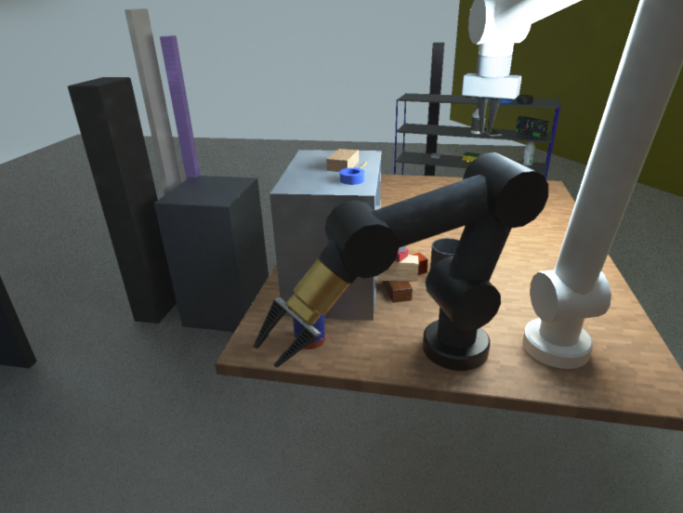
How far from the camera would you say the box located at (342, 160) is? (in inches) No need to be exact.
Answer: 40
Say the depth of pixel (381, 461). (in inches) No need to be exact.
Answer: 69
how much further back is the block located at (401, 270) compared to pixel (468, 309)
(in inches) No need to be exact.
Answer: 10
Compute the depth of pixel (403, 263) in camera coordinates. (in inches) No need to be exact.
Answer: 43
